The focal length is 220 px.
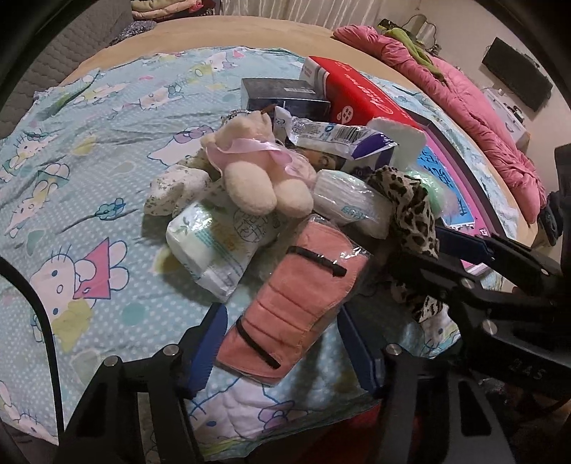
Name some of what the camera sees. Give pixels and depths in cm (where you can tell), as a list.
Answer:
- cream plush bear (249, 167): 10.0 cm
- pink mask pack (293, 306): 10.2 cm
- cartoon-print sheet (89, 178)
- pink quilt (481, 118)
- dark box (281, 96): 15.4 cm

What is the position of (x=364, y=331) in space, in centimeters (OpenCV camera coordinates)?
(3.5, 3.5, 8.5)

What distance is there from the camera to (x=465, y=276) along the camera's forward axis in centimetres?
7.7

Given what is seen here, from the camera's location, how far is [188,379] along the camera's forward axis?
62 mm

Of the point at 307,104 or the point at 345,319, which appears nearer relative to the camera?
the point at 345,319

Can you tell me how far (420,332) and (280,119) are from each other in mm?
210

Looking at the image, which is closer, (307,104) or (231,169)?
(231,169)

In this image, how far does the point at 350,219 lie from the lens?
0.121 meters

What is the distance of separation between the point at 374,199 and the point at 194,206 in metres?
0.103

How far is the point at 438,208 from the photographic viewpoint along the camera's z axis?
0.141 meters

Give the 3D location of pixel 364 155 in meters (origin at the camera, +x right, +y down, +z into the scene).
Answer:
(0.050, -0.059, 0.122)

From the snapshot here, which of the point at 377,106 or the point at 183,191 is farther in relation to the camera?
the point at 377,106

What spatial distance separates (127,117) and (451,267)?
0.351 m

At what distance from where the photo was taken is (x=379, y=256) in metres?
0.129

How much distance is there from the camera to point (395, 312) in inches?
6.03

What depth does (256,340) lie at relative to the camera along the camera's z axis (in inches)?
4.00

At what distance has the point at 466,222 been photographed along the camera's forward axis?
23.5 cm

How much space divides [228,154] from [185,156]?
0.114m
